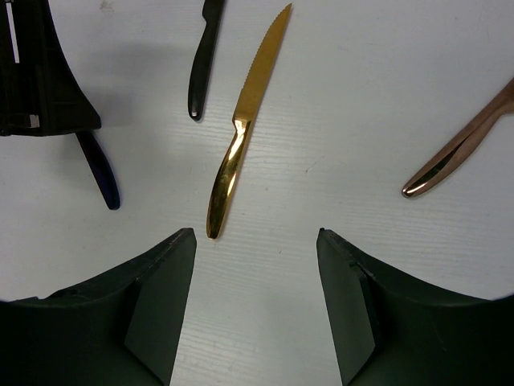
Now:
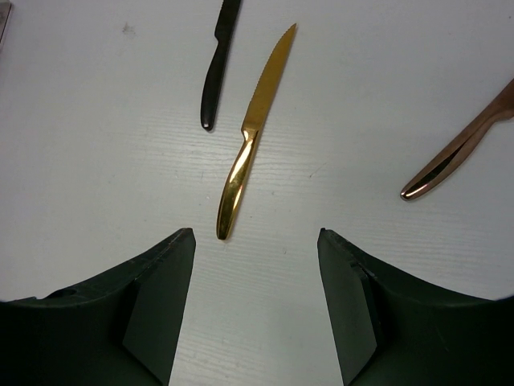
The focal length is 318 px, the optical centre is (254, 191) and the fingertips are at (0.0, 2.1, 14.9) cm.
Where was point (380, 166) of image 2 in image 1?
[380, 160]
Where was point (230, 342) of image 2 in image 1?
[223, 345]
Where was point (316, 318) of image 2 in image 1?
[313, 319]
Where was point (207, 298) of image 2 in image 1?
[197, 300]
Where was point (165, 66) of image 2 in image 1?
[147, 49]
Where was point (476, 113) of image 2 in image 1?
[483, 103]
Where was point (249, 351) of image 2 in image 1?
[242, 354]
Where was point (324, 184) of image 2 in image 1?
[322, 179]
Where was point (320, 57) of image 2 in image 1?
[317, 41]
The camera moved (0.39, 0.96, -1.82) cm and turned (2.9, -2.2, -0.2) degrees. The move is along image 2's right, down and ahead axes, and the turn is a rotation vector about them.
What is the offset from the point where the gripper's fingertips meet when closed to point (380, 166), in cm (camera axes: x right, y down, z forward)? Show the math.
In image 1: (380, 160)
Lens distortion: small
With the camera's turn undone = (380, 160) rotated by (-2.9, 2.2, 0.2) degrees = (394, 176)
Parallax in x = 394 − 380 = 14 px
Pixels from centre = 394 − 254 = 140 px
Depth = (focal length × move right − pixels from centre × move ahead) / parallax = (318 × 0.39 − 140 × (-1.82)) / 14 = (124.02 − (-254.8)) / 14 = 378.82 / 14 = 27.1 cm
Right of the camera = (x − centre x) × depth / focal length = (380 − 254) × 27.1 / 318 = 10.7 cm
Down from the camera = (y − centre y) × depth / focal length = (166 − 191) × 27.1 / 318 = -2.1 cm
Offset = (right, down, depth) − fingertips = (10.7, -2.1, 27.1) − (0.0, 2.1, 14.9) = (10.7, -4.2, 12.2) cm
Would the fingertips close on that exact spot? no
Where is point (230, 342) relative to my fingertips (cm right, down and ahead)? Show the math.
In image 1: (223, 345)
Lens distortion: small
With the camera's turn undone = (223, 345) rotated by (-2.9, 2.2, 0.2) degrees = (234, 365)
Parallax in y = 365 − 342 = 23 px
Pixels from centre = 365 − 191 = 174 px
Depth = (focal length × move down − pixels from centre × move ahead) / parallax = (318 × 0.96 − 174 × (-1.82)) / 23 = (305.28 − (-316.68)) / 23 = 621.96 / 23 = 27.0 cm
Right of the camera = (x − centre x) × depth / focal length = (230 − 254) × 27.0 / 318 = -2.0 cm
Down from the camera = (y − centre y) × depth / focal length = (342 − 191) × 27.0 / 318 = 12.8 cm
Offset = (right, down, depth) − fingertips = (-2.0, 12.8, 27.0) − (0.0, 2.1, 14.9) = (-2.0, 10.7, 12.1) cm
Would the fingertips close on that exact spot? no
